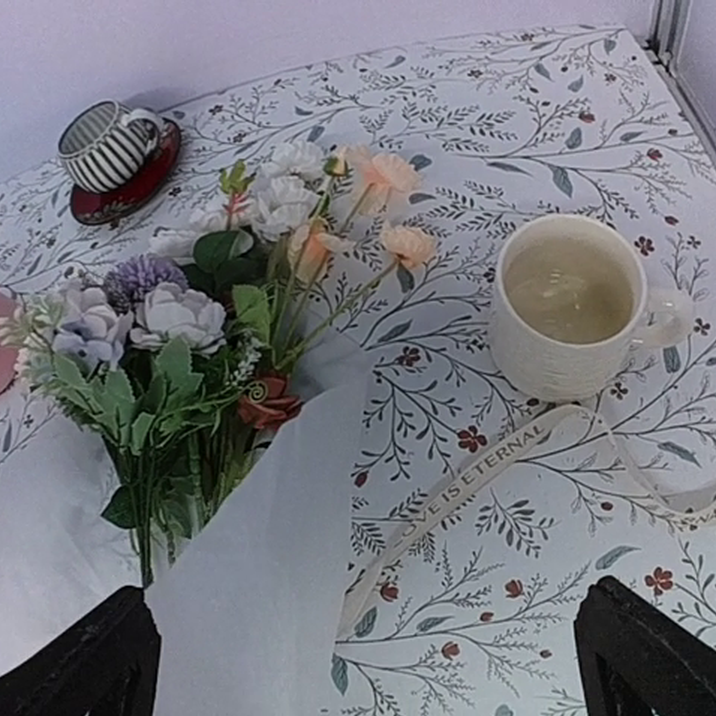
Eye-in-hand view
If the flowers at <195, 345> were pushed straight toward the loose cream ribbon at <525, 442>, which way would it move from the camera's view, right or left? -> Right
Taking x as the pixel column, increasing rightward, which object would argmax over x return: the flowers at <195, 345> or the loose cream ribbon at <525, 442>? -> The loose cream ribbon
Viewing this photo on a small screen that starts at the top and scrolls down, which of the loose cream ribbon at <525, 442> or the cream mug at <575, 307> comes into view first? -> The cream mug
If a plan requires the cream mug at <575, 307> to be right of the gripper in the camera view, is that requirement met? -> Yes
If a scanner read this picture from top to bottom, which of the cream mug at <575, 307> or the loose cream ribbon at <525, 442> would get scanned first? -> The cream mug
